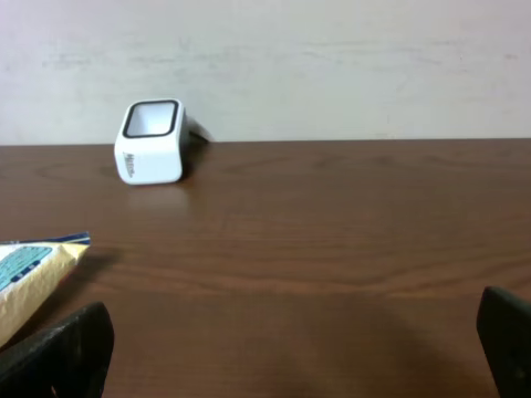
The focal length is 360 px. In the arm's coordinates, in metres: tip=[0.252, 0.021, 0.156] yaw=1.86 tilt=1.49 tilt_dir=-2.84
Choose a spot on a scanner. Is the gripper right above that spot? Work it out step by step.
Scanner: at (152, 140)
Spot straight below the gripper: below the image
Offset right in the image ~ -0.184 m
Offset up in the image ~ 0.377 m
Image right, in the arm's axes = (cos(yaw), sin(yaw)) = (cos(1.86), sin(1.86)) = (-0.285, 0.958)
Image up, in the arm's axes = (-sin(yaw), cos(yaw)) = (-0.958, -0.285)
Move = offset right * image right + offset up * image up = -0.184 * (-0.285, 0.958) + 0.377 * (-0.958, -0.285) = (-0.309, -0.284) m
New position = tip + move = (0.252, 0.021) + (-0.309, -0.284) = (-0.057, -0.263) m
Length of the move = sqrt((-0.309)**2 + (-0.284)**2) = 0.420 m
Lined up (within 0.02 m)? 0.420 >= 0.02, so no
